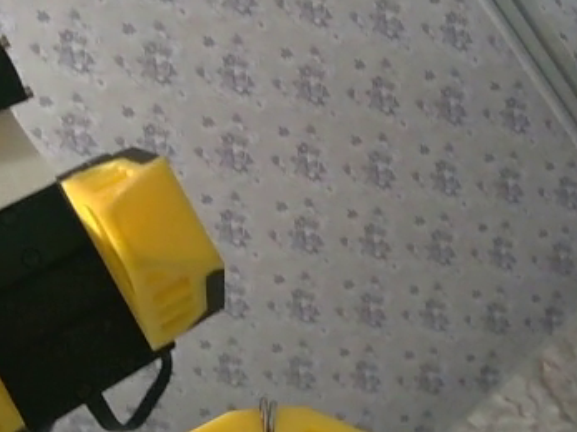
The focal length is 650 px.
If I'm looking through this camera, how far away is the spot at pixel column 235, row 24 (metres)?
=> 0.704 metres.
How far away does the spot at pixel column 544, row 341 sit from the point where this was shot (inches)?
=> 34.7 inches.
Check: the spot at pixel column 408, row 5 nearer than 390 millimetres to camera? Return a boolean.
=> False
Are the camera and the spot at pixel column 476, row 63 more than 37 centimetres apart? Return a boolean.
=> True
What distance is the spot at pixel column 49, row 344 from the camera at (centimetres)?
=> 20.3 centimetres.
